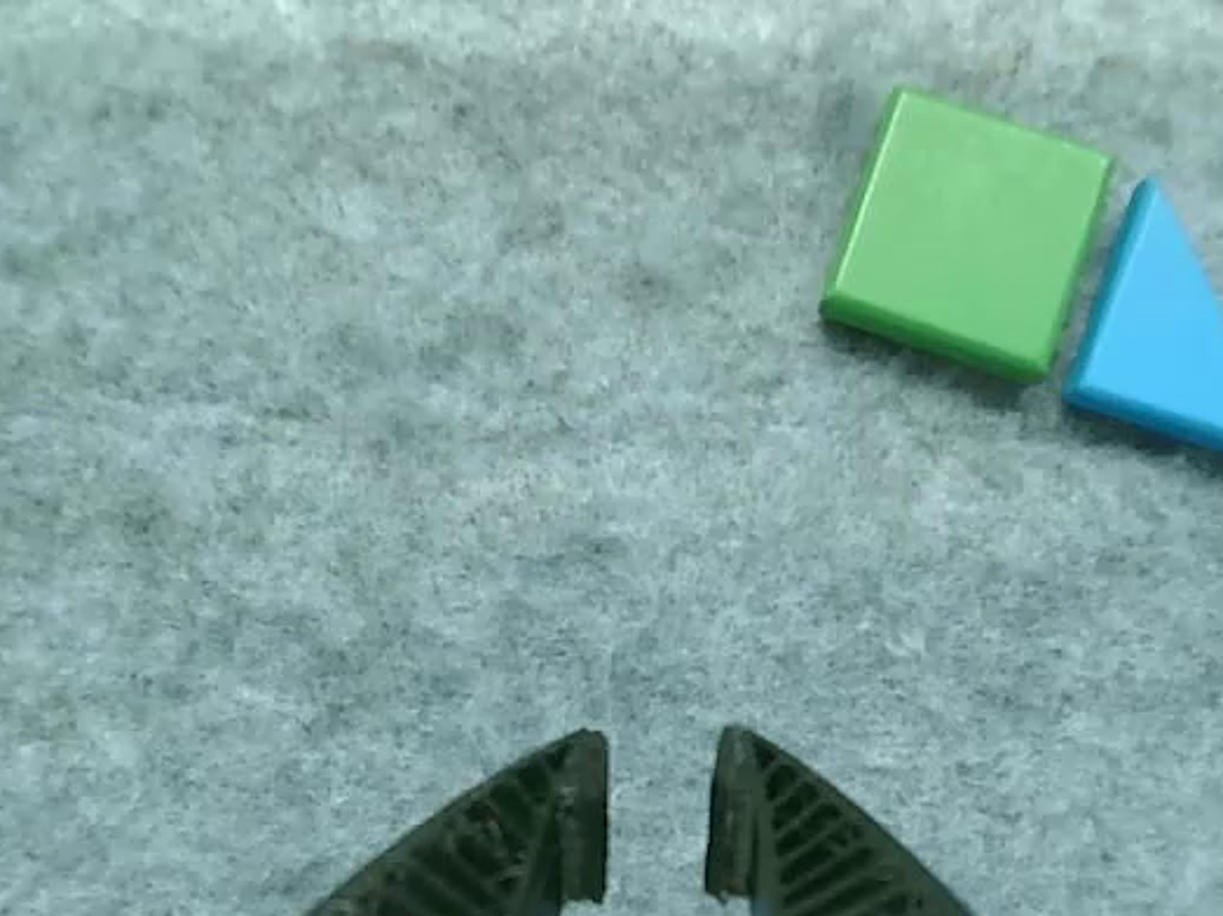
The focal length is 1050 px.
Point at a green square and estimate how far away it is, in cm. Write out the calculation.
Pixel: (973, 216)
Opposite edges: (930, 349), (1003, 121)
Apparent size = sqrt((1003 - 930)**2 + (349 - 121)**2) = 239 px
Physical size ~ 3.7 cm
Depth = focal length * physical size / apparent size = 1050 * 3.7 / 239 = 16.3 cm
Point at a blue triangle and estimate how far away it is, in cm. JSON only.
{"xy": [1167, 364], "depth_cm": 16.1}
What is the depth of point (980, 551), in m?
0.163
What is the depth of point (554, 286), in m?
0.168
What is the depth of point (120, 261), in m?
0.169
